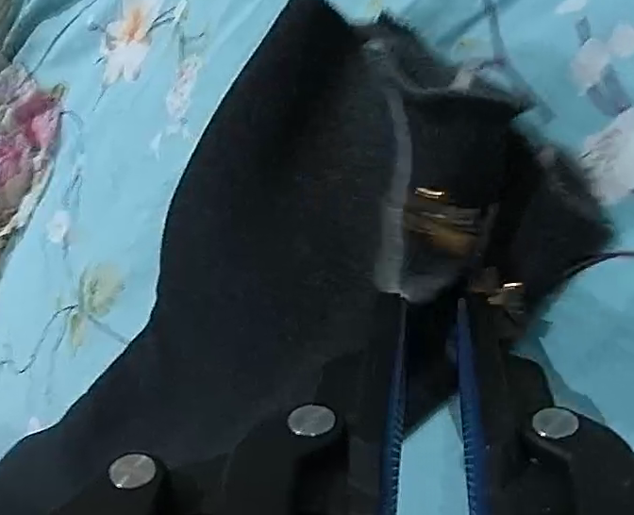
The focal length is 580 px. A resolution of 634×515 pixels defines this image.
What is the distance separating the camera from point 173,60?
0.358 m

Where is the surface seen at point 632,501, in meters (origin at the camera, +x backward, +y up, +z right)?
(-0.061, -0.033, 0.038)

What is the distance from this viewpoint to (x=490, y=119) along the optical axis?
12.7 centimetres

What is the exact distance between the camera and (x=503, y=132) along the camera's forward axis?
128 mm

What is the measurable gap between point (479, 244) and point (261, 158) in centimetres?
9.1

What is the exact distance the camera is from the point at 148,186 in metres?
0.339

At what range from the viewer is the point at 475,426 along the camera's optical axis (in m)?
0.084

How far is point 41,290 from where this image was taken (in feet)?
1.448

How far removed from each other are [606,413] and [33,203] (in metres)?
0.513

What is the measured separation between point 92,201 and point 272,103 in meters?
0.260

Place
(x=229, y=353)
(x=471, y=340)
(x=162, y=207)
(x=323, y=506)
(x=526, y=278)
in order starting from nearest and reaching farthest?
(x=323, y=506), (x=471, y=340), (x=526, y=278), (x=229, y=353), (x=162, y=207)

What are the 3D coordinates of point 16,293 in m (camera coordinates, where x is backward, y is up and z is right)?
(-0.489, -0.043, -0.281)

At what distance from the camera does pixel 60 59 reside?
51.6cm

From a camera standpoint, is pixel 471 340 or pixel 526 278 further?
pixel 526 278

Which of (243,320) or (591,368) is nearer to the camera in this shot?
(591,368)

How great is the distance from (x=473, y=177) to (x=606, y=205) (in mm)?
32

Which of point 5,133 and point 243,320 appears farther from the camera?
point 5,133

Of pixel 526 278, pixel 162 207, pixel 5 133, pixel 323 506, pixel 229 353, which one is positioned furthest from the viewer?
pixel 5 133

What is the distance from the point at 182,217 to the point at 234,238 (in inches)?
1.12

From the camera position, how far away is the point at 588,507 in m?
0.062

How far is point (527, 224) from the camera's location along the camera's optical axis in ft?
0.412

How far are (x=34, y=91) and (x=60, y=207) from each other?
0.498ft

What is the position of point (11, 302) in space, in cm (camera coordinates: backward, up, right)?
(-49.4, -5.2, -29.0)
